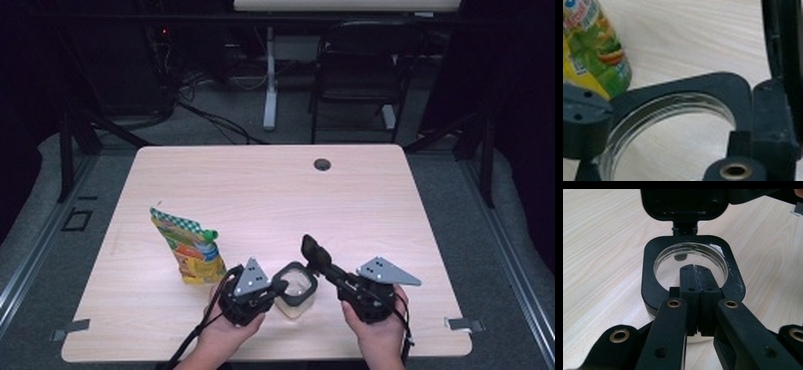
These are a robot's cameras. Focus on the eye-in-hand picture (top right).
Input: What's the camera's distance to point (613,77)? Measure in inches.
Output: 12.6 inches.
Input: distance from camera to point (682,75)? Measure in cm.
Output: 32.6 centimetres.
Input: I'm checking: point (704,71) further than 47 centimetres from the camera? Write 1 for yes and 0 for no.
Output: 0
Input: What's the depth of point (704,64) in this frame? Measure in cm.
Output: 32.6 centimetres.
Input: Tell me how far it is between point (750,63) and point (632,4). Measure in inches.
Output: 7.3 inches.
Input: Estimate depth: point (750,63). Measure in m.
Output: 0.310 metres.
